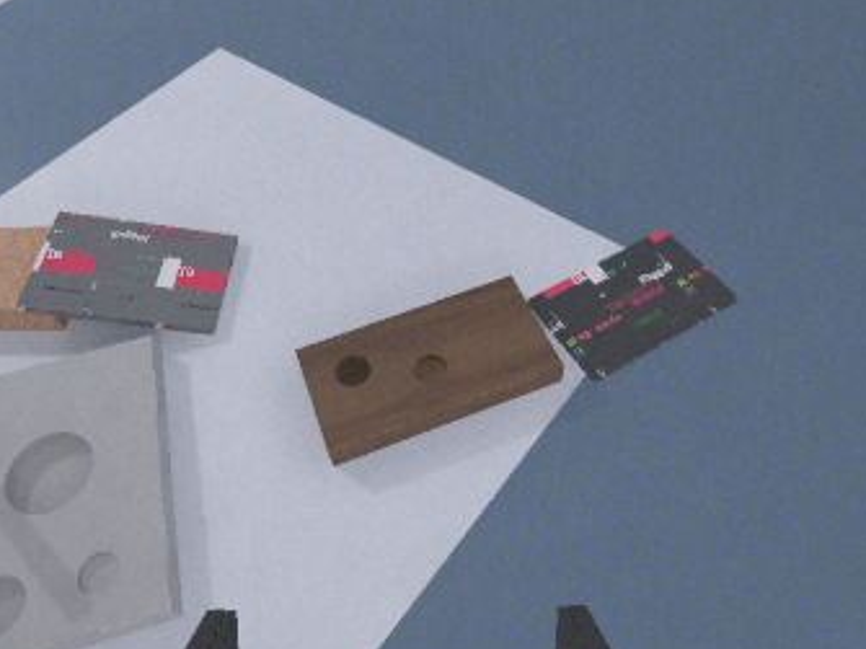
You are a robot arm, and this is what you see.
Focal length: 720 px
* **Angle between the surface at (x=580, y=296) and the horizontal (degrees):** 0°
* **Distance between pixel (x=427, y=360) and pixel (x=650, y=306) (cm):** 11 cm
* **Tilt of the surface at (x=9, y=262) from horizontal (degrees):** 0°
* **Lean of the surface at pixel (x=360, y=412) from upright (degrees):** 90°
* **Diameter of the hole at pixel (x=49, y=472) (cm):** 4 cm
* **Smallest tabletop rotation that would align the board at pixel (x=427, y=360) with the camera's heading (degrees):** 74°
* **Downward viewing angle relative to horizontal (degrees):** 55°
